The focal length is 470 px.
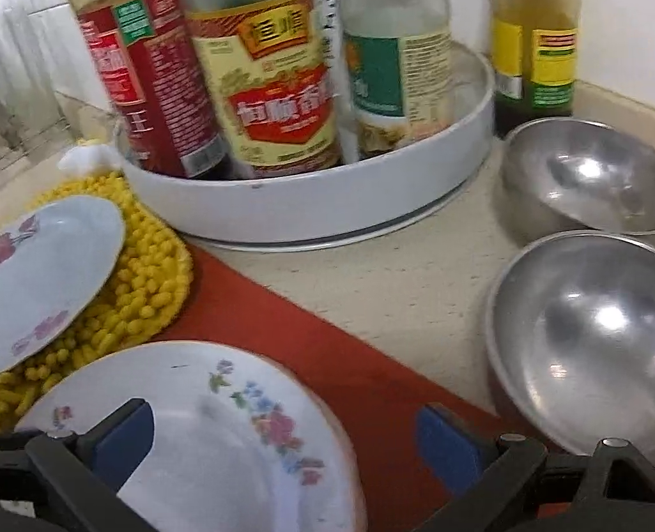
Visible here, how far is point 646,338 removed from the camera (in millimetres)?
176

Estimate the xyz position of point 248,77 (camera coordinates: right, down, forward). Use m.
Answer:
(-0.035, -0.088, 0.209)

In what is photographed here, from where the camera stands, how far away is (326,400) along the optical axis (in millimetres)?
210

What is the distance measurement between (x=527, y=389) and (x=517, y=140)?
0.154m

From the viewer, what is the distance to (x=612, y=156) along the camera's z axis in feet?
0.835

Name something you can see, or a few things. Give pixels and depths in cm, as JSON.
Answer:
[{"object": "green-capped bottle", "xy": [533, 1], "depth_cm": 25.9}]

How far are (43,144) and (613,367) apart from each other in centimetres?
56.2

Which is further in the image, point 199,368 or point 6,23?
point 6,23

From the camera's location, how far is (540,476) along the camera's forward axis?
3.16 inches

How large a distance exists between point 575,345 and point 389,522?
108 mm

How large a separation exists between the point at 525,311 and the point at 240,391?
128 millimetres

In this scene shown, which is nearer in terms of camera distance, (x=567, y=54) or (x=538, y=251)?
(x=538, y=251)

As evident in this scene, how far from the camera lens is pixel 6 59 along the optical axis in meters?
0.396

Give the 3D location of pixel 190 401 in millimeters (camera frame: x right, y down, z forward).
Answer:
(-63, 62, 207)

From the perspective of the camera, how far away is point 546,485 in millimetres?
82

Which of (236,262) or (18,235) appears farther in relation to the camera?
(18,235)

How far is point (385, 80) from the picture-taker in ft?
0.768

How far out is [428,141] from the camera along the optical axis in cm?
25.2
